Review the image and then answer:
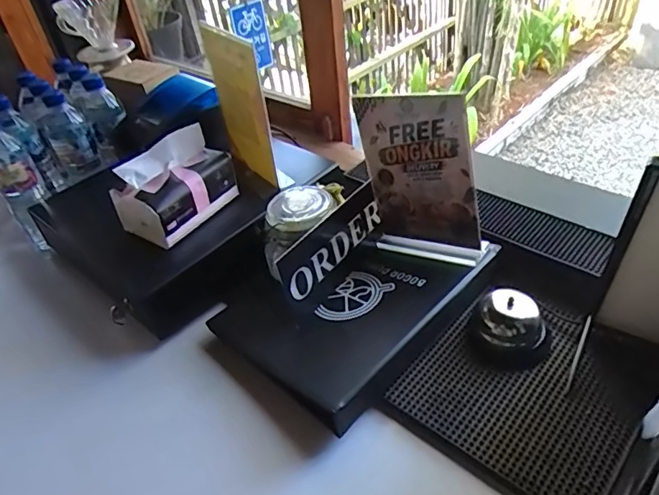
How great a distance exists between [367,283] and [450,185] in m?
0.16

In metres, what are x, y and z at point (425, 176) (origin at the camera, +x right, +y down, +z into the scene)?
(0.120, -0.088, 0.631)

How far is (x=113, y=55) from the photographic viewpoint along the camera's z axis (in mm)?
915

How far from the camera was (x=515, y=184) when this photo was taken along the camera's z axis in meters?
0.79

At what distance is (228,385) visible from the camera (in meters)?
0.67

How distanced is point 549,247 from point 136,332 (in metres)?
0.56

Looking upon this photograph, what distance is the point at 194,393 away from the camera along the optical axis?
67.6 centimetres

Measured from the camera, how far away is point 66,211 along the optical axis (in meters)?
0.76

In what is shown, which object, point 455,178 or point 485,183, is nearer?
point 455,178

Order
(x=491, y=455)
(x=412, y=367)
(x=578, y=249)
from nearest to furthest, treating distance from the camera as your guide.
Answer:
(x=491, y=455)
(x=412, y=367)
(x=578, y=249)

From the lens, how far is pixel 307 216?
2.149ft

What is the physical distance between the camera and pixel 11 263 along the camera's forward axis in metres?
0.84

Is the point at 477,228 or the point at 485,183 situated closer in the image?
the point at 477,228

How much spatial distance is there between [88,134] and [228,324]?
40.1 cm

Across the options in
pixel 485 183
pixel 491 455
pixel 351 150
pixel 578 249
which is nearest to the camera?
pixel 491 455

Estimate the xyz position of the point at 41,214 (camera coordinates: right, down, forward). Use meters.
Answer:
(-0.427, -0.049, 0.749)

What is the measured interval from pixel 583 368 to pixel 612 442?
8.9cm

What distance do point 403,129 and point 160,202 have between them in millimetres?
314

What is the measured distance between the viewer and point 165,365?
0.67 meters

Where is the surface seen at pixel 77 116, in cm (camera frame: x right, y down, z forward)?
(-39.7, -20.6, 79.8)

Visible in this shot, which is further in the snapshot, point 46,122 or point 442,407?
point 46,122

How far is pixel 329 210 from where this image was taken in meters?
0.65

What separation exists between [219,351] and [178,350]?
54 millimetres
